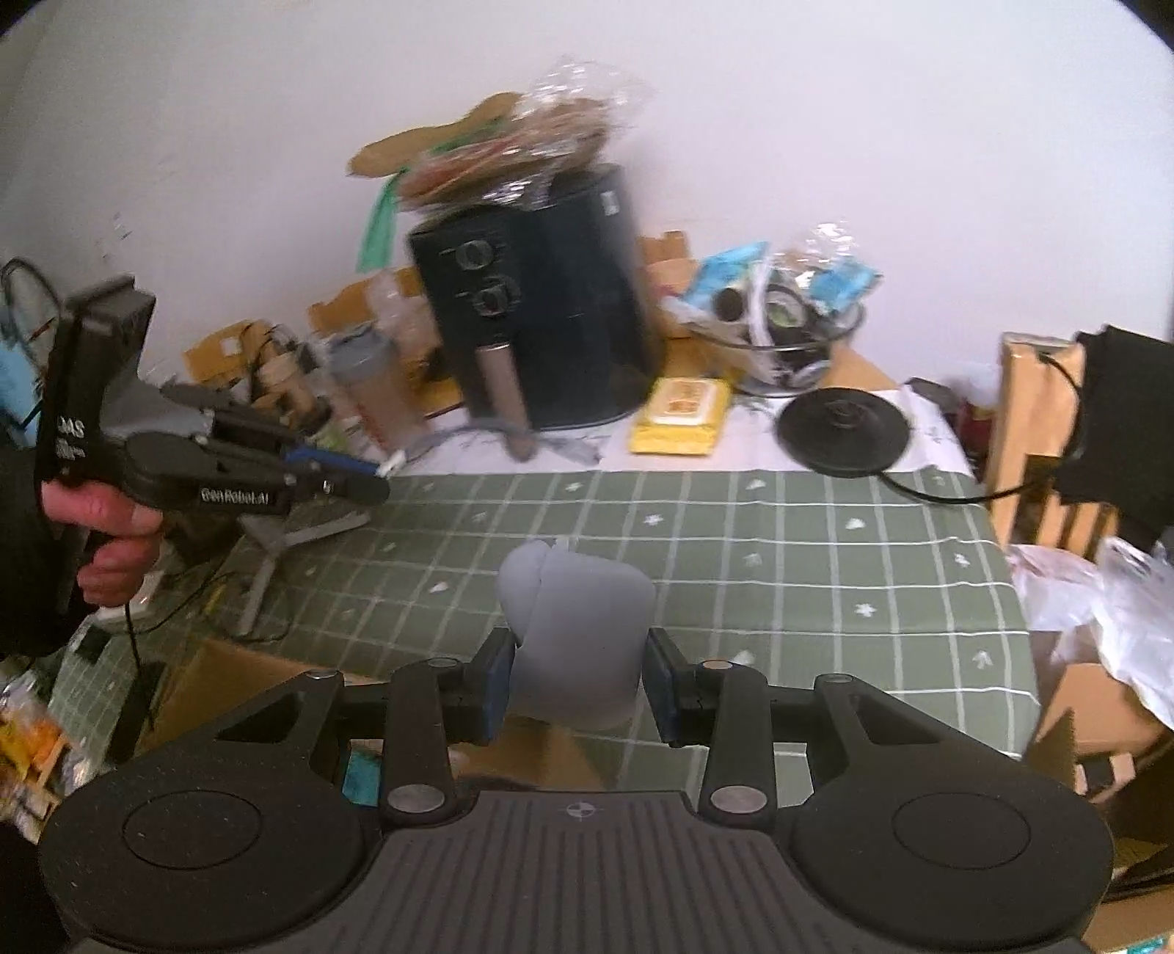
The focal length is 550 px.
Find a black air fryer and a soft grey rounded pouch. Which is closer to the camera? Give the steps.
Black air fryer: at (540, 289), depth ≈ 53.8 cm
Soft grey rounded pouch: at (577, 610), depth ≈ 13.3 cm
Comparison: 13.3 < 53.8
Closer to the camera: soft grey rounded pouch
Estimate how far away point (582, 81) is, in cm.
41.6
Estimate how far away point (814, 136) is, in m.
0.60
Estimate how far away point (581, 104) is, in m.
0.44
